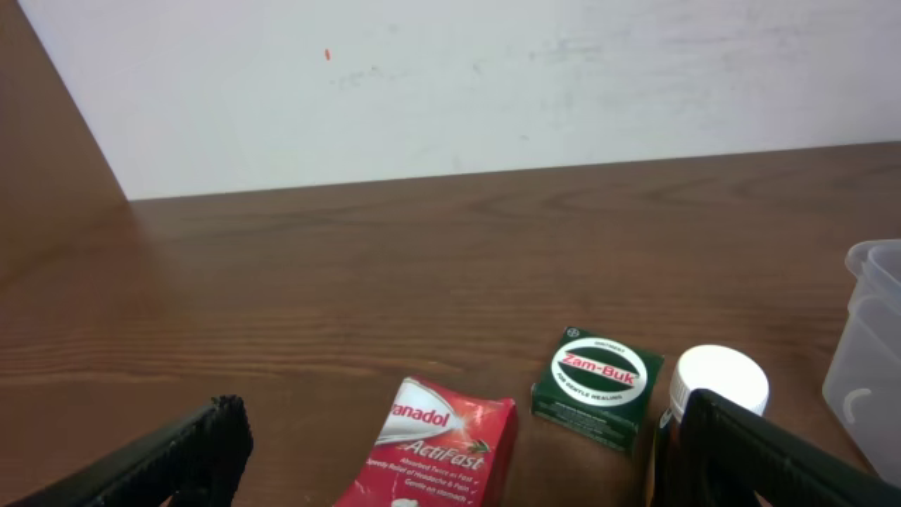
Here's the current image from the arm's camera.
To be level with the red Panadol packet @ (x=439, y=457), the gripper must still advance 9.0 cm.
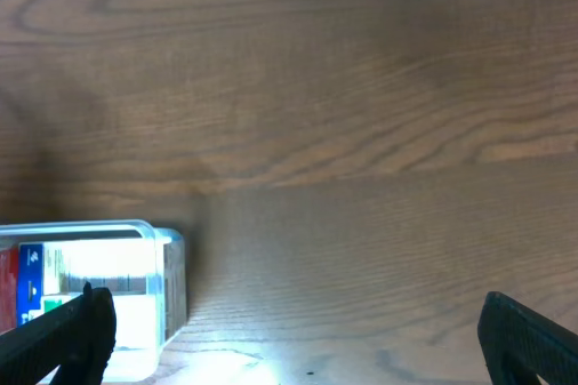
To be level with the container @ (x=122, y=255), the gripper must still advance 24.1 cm.
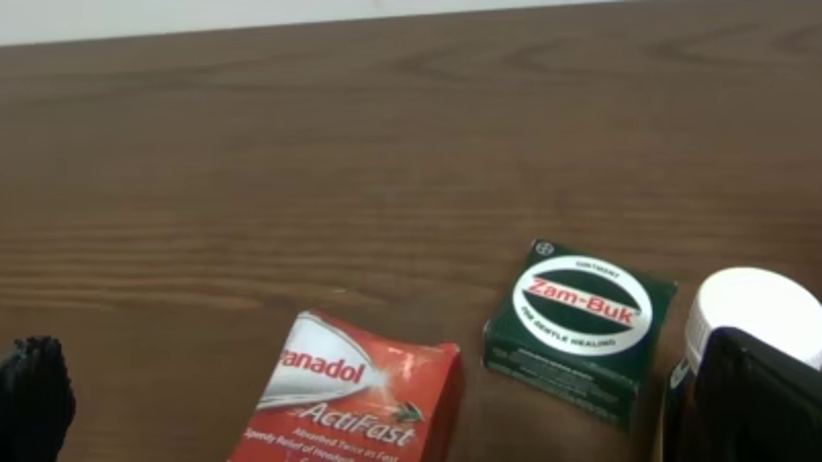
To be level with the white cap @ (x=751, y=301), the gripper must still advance 5.6 cm.
